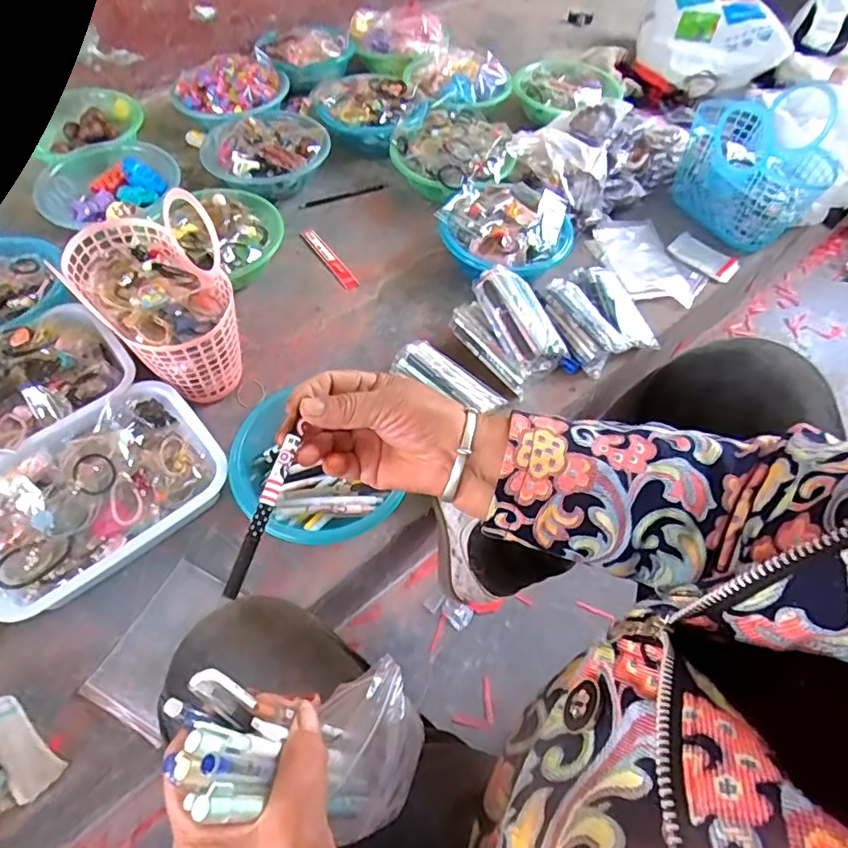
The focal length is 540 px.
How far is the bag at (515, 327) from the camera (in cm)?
83.0
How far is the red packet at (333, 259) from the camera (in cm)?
98.0
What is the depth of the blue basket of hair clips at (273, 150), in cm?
106.8
